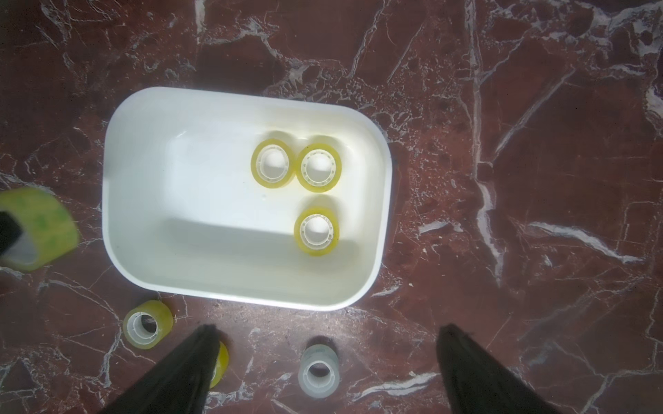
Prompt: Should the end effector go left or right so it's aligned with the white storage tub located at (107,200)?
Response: left

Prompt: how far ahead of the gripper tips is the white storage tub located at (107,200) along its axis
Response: 11.7 centimeters

